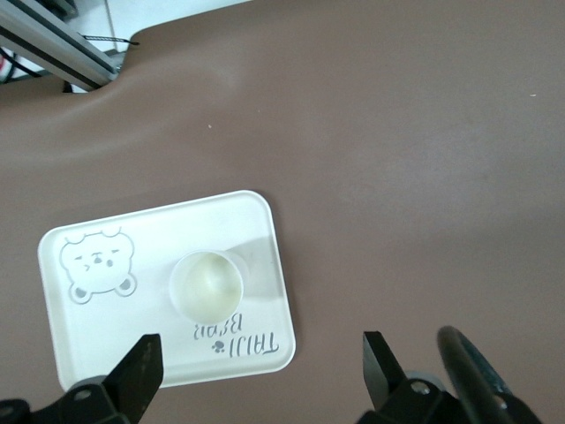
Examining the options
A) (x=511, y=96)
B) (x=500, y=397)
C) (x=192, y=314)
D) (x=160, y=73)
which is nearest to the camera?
(x=500, y=397)

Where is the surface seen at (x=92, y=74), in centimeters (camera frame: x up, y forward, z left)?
(17.2, 42.0, 23.9)

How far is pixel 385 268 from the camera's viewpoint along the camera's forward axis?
1.341 feet

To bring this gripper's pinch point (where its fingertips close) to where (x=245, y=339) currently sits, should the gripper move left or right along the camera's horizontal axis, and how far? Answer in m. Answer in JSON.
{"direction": "left", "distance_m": 0.037}

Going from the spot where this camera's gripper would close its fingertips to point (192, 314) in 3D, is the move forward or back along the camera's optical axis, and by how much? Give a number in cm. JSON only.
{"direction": "forward", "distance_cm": 20.8}

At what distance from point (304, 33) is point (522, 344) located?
1.485 ft

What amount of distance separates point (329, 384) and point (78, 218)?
38.6 centimetres

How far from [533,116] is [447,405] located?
1.367 ft

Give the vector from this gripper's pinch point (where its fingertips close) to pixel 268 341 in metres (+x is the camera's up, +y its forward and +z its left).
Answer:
(-0.097, 0.253, 0.008)

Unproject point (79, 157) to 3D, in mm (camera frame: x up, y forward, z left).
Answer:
(74, 448, 272)

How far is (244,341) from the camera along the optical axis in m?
0.421

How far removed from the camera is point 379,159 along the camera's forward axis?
410 mm

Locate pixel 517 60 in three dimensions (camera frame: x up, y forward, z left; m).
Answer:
(0.179, 0.396, -0.273)

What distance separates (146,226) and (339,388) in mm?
312

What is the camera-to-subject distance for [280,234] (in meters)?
0.421

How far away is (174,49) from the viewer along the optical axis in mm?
436

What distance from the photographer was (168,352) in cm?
43.2

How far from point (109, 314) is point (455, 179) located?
0.463m

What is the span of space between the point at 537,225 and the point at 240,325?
0.370 meters

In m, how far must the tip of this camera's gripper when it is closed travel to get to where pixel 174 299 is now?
0.218

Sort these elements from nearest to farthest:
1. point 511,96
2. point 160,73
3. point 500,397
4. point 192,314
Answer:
point 500,397 → point 192,314 → point 511,96 → point 160,73

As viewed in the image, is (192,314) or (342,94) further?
(342,94)

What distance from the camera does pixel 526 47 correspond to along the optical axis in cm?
39.5

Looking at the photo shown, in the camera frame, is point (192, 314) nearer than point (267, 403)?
Yes

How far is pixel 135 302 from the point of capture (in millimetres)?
438

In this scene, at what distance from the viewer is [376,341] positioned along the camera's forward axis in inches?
5.33

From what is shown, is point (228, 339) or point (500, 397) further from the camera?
point (228, 339)
